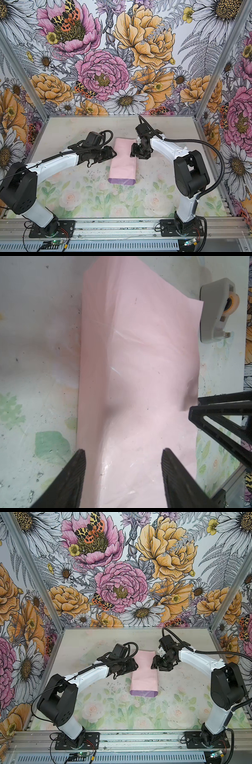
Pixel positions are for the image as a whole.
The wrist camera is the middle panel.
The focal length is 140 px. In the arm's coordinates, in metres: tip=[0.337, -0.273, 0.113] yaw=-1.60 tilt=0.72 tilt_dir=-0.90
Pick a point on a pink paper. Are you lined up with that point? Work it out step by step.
Pink paper: at (137, 354)
Spot straight below the gripper: (106, 443)
Gap right in the image ~ 0.025 m
Gap up in the image ~ 0.069 m
Image right, in the arm's axes = (cos(yaw), sin(yaw)) = (cos(-1.60), sin(-1.60)) = (-0.029, -1.000)
Image up, in the arm's axes = (-sin(yaw), cos(yaw)) = (1.000, -0.029)
Move = gap right * image right + gap up * image up = 0.025 * (-0.029, -1.000) + 0.069 * (1.000, -0.029) = (0.068, -0.027) m
Target = tip + move = (0.337, -0.273) + (0.068, -0.027) = (0.405, -0.300) m
Length of the move = sqrt(0.068**2 + (-0.027)**2) = 0.073 m
Lined up (within 0.02 m)? 0.073 >= 0.02, so no
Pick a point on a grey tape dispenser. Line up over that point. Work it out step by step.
Grey tape dispenser: at (214, 310)
Spot straight below the gripper: (106, 443)
Gap right in the image ~ 0.278 m
Gap up in the image ~ 0.177 m
Image right, in the arm's axes = (cos(yaw), sin(yaw)) = (cos(-1.60), sin(-1.60)) = (-0.029, -1.000)
Image up, in the arm's axes = (-sin(yaw), cos(yaw)) = (1.000, -0.029)
Move = gap right * image right + gap up * image up = 0.278 * (-0.029, -1.000) + 0.177 * (1.000, -0.029) = (0.169, -0.283) m
Target = tip + move = (0.337, -0.273) + (0.169, -0.283) = (0.506, -0.556) m
Length of the move = sqrt(0.169**2 + (-0.283)**2) = 0.330 m
Lined up before the move (within 0.02 m)? 0.330 >= 0.02, so no
